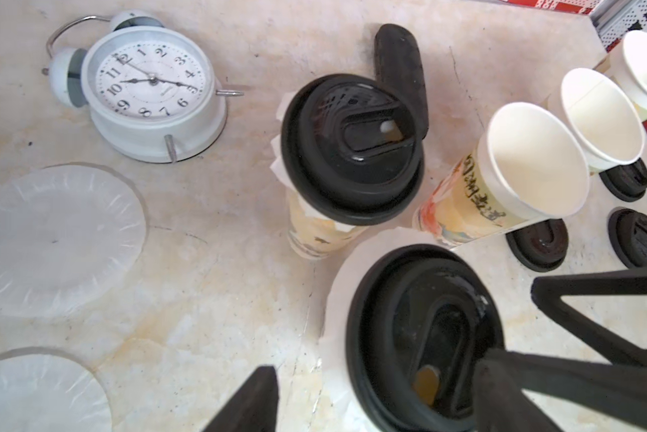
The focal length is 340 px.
> Pulling a string tight with the black lid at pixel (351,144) as the anchor and the white alarm clock as the far end, which way does it stretch in the image, left or right?
Left.
> Which side of the frame, left or right, holds the white alarm clock?
Left.
> If the gripper traveled in a straight line from the camera to each object, which trip would be shorter, the black lid or the white alarm clock?
The black lid.
> Would an on-camera flash light the black lid less strongly than the white alarm clock?
No.
